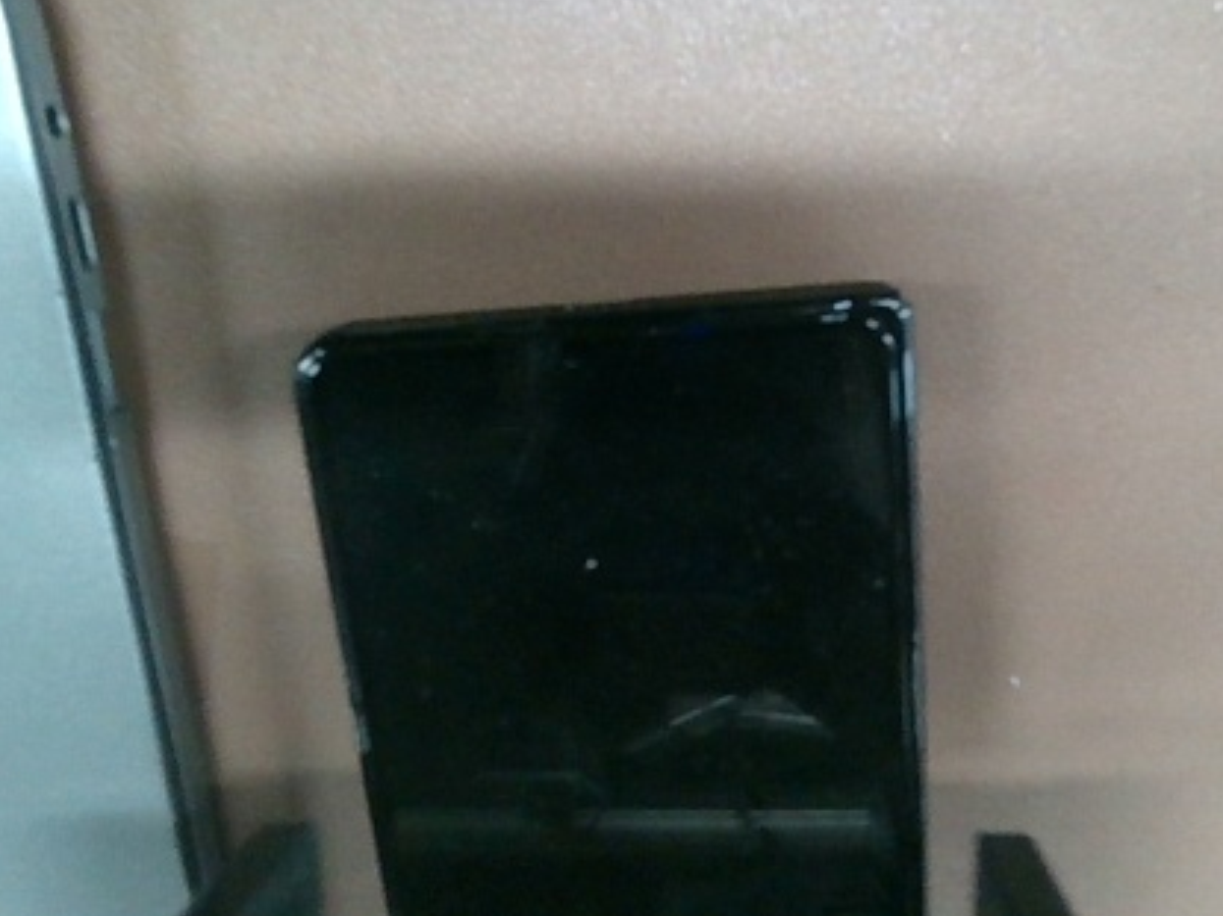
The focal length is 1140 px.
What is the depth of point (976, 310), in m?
0.141
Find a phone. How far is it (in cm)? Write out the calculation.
Pixel: (620, 537)
Edges: (360, 730), (917, 716)
Size in the image = √((917 - 360)² + (730 - 716)²) = 557 px
Real size ≈ 7.0 cm
Distance = focal length × real size / size in the image = 1140 × 7.0 / 557 = 14.3 cm
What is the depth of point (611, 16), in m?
0.131
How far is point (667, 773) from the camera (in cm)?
14.6
